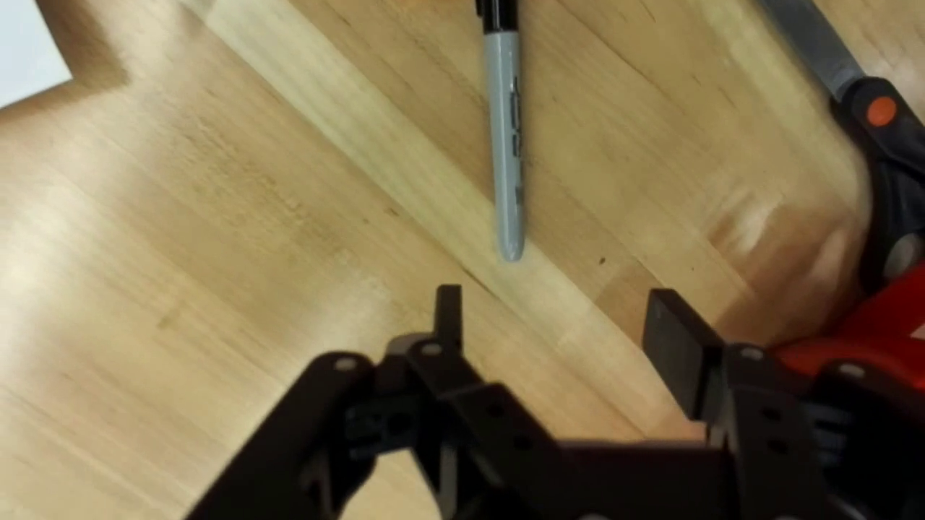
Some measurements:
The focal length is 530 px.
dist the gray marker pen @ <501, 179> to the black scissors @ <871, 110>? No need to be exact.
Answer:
14 centimeters.
